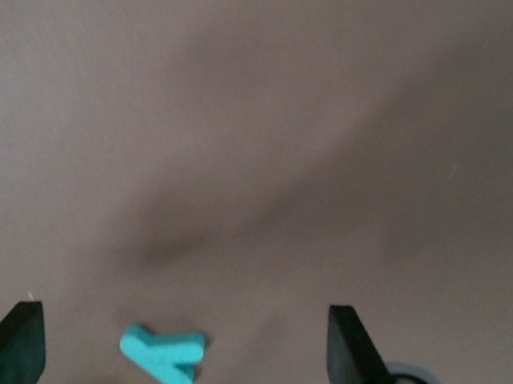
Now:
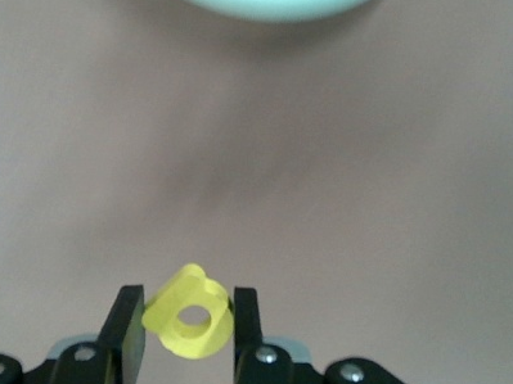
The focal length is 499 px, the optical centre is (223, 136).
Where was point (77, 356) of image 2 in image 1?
on the gripper
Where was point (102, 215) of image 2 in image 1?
[194, 88]
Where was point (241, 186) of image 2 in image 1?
[379, 100]
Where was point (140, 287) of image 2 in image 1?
on the gripper
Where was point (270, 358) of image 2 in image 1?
on the gripper
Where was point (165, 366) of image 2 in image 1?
[224, 298]
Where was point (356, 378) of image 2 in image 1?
on the gripper
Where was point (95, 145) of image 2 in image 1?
out of view
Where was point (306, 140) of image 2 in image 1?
[486, 61]
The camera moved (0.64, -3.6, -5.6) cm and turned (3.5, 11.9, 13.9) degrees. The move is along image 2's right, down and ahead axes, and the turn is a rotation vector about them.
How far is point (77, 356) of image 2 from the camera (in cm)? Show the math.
Same point in image 1: it moves with the camera, so can't triangulate
Depth ≈ 11.5 cm
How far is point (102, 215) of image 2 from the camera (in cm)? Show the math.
Same point in image 1: (194, 88)
Lens distortion: small
Corrected for the turn = (194, 88) rotated by (-3.5, -11.9, -13.9) degrees = (81, 139)
Disparity in y = 139 - 215 = -76 px
Pixels from centre = 139 - 136 = 3 px
Depth = (focal length · move down - pixels from centre · move ahead) / disparity = (499 · (-3.6) - 3 · (-5.6)) / (-76) = (-1796.4 - (-16.8)) / (-76) = -1779.6 / (-76) = 23.4 cm
